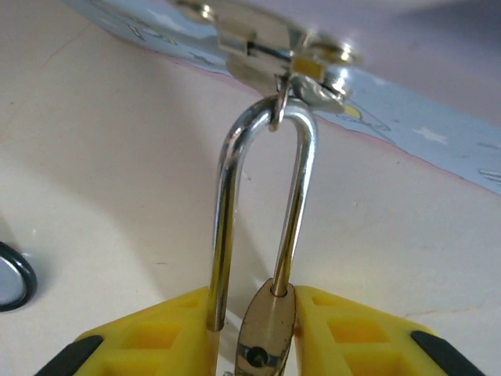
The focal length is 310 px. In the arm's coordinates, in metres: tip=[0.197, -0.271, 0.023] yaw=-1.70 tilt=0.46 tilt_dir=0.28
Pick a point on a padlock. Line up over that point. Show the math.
Padlock: pixel (266, 333)
Where the gripper would land: (256, 302)
Offset right in the image ~ 0.005 m
Offset up in the image ~ -0.004 m
Image right, in the arm's axes = (cos(yaw), sin(yaw)) = (cos(-1.70), sin(-1.70)) = (-0.129, -0.992)
Image up, in the arm's axes = (-sin(yaw), cos(yaw)) = (0.992, -0.129)
Move = offset right * image right + offset up * image up = 0.005 * (-0.129, -0.992) + (-0.004) * (0.992, -0.129) = (-0.005, -0.004) m
Goal = tip + move = (0.197, -0.271) + (-0.005, -0.004) = (0.192, -0.275) m
Distance to move = sqrt((-0.005)**2 + (-0.004)**2) = 0.006 m
Lined up before the move (within 0.02 m)? 0.006 < 0.02, so yes
